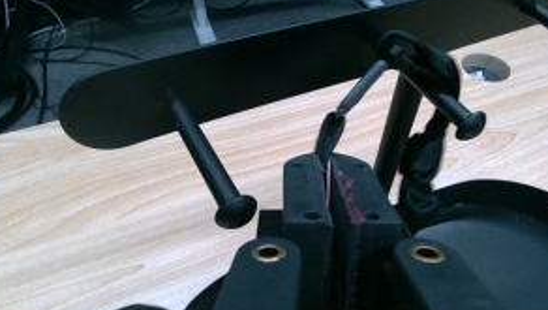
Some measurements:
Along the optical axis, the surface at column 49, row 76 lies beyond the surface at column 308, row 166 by 1.341 m.
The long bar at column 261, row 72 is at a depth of 0.112 m.
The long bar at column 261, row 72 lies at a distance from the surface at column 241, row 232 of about 0.200 m.
